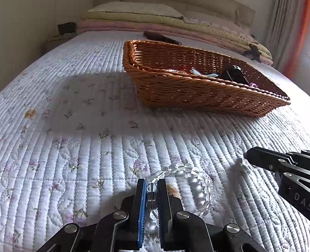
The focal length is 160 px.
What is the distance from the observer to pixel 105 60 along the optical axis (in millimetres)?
358

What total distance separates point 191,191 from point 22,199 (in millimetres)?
151

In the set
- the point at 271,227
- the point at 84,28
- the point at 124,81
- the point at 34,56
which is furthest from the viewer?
the point at 34,56

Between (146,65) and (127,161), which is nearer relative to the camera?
(127,161)

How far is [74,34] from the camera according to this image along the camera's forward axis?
52.36 inches

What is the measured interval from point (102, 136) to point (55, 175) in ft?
0.214

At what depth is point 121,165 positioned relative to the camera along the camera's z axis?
0.139 meters

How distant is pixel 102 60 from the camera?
0.358 metres

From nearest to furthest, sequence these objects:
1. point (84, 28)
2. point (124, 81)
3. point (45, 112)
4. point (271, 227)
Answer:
point (271, 227) → point (45, 112) → point (124, 81) → point (84, 28)

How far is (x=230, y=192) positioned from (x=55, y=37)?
1950 millimetres

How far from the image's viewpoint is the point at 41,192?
0.335 feet

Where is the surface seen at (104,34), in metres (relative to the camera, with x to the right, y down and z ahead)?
(-0.270, -0.502, 0.745)

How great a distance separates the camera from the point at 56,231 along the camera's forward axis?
0.082 metres

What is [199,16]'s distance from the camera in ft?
3.539

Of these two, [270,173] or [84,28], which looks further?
[84,28]

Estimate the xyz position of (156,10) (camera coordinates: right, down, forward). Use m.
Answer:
(0.010, -0.883, 0.991)

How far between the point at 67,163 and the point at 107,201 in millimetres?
55

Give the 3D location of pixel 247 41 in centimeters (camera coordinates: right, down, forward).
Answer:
(81.2, -77.0, 111.2)

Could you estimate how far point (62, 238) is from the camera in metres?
0.051

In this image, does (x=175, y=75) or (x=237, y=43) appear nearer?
(x=175, y=75)

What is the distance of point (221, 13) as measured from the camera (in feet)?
4.609

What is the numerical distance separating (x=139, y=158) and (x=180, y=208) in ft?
0.245

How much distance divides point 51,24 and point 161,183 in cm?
204.3
